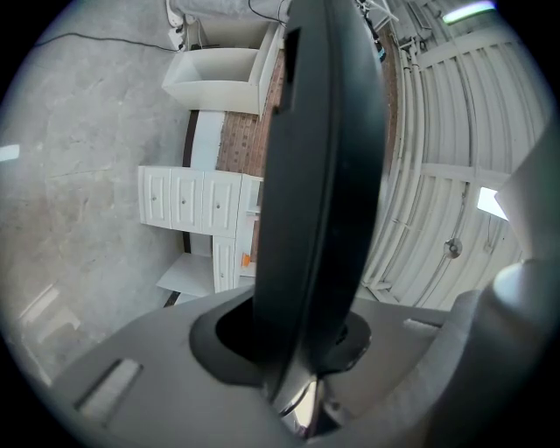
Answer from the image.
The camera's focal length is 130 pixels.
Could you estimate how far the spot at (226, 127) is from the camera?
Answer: It's about 1.118m away.
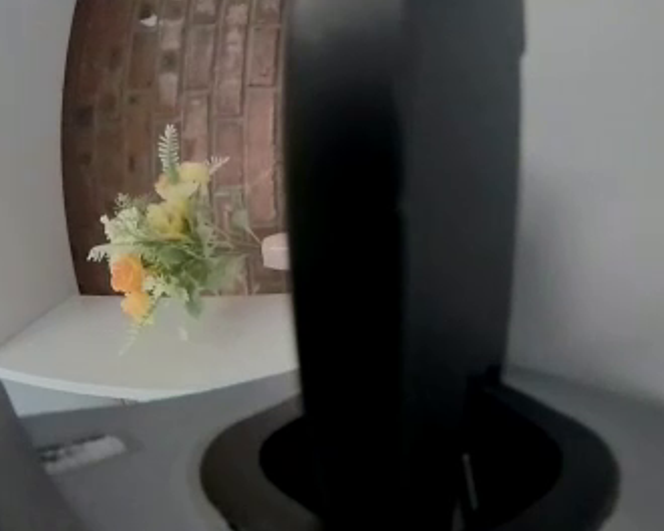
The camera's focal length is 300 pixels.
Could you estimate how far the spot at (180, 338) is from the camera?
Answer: It's about 0.403m away.
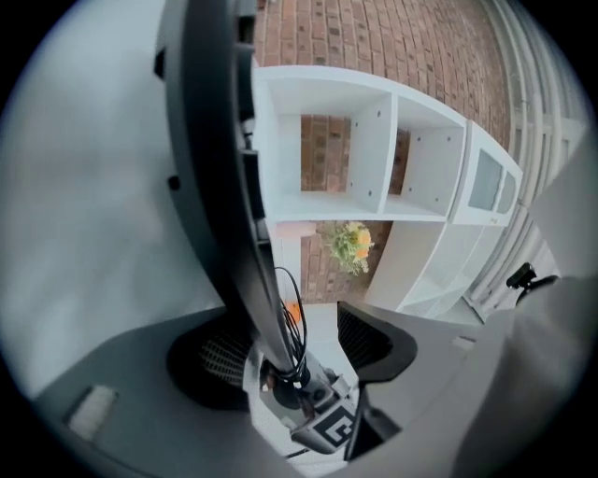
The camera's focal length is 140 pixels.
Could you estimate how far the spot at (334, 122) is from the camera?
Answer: It's about 0.438m away.
